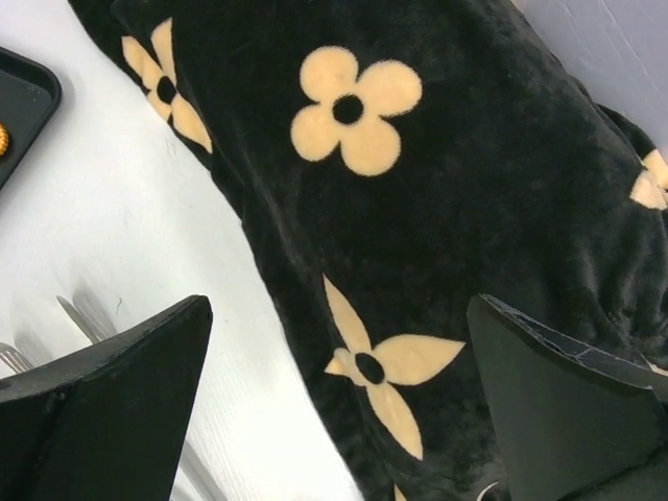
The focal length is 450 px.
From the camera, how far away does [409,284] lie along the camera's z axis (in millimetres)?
331

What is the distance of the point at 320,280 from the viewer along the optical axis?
40.1 cm

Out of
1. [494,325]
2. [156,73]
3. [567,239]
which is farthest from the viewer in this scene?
[156,73]

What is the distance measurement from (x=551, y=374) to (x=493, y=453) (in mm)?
308

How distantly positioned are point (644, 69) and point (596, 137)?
0.094 metres

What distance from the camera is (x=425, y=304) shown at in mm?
329

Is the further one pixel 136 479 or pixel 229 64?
pixel 229 64

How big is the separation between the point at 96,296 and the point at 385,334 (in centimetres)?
29.0

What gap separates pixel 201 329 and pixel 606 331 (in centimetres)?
26.4

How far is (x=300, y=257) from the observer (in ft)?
1.396

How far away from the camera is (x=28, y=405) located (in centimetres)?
6.5

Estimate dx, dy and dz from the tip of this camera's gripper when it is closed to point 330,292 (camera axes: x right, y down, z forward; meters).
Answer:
(-0.004, 0.019, 0.241)

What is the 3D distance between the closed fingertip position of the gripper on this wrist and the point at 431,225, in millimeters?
183

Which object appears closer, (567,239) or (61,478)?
(61,478)

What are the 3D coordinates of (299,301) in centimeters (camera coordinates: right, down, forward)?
(-3.5, 5.1, 45.8)

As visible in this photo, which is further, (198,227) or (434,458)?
(198,227)

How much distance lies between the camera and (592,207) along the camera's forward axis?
0.298 meters

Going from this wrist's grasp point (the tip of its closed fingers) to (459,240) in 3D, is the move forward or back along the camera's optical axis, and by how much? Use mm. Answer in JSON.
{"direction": "forward", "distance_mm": 161}

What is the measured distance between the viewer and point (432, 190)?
0.316m

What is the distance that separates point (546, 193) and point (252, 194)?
0.917 ft

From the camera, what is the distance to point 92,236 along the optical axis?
46.1 cm

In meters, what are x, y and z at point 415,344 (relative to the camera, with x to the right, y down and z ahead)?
(0.063, 0.072, 0.344)

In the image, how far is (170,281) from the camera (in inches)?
18.28

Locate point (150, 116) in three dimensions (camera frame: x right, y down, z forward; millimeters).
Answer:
(-205, -150, 508)

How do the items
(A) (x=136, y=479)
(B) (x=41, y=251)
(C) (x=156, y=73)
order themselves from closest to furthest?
(A) (x=136, y=479) → (B) (x=41, y=251) → (C) (x=156, y=73)

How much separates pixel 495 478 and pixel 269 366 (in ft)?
0.761

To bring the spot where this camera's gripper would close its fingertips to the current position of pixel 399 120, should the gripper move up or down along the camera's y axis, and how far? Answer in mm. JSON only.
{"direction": "up", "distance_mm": 111}
